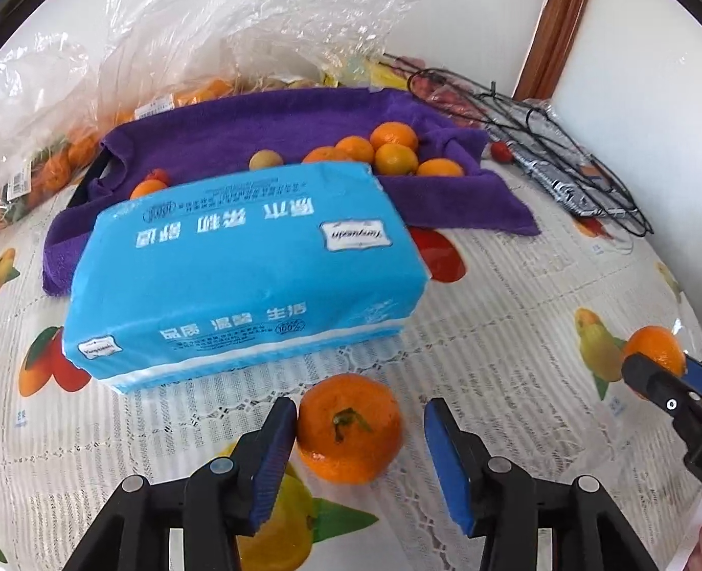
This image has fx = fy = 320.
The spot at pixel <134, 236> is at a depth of 11.2 centimeters.
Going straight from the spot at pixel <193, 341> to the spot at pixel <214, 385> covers 4.1 centimeters.
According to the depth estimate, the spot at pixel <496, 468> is 6.6 centimeters from the camera.
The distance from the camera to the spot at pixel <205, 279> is 10.4 centimeters.
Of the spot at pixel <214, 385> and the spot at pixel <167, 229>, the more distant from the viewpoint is the spot at pixel <214, 385>.
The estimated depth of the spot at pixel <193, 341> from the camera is 10.8 centimeters.
